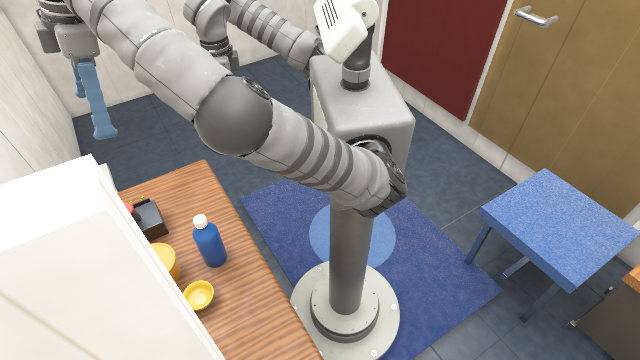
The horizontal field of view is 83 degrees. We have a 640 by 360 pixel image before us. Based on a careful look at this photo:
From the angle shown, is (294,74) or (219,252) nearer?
(219,252)

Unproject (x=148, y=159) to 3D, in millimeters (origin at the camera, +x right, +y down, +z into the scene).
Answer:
(-1220, -146, 2564)

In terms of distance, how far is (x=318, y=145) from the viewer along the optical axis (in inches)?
20.37

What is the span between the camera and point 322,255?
6.536 feet

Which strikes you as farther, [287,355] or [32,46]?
[32,46]

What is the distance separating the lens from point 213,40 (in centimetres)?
77.8

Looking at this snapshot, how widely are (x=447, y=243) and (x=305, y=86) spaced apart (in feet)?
6.05

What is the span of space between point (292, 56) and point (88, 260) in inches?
37.44

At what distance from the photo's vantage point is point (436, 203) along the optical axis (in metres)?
2.26

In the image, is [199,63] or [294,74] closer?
[199,63]

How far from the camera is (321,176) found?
0.55m

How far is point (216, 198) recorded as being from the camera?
47.17 inches

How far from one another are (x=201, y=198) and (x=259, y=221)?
979 mm

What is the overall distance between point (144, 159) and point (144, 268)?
2656 millimetres

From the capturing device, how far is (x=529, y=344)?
168.0 cm

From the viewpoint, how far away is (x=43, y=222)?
0.14 metres

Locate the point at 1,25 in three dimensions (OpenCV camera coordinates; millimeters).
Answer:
(-1855, -900, 2099)

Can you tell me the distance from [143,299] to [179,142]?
2684mm

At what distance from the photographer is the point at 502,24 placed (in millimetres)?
2019

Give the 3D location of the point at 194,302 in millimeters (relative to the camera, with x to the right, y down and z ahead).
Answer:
(-330, 322, 947)

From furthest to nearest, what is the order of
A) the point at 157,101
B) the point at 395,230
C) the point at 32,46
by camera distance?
the point at 157,101
the point at 32,46
the point at 395,230

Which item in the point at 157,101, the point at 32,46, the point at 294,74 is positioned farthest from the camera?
the point at 294,74

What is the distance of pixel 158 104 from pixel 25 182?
10.403 feet
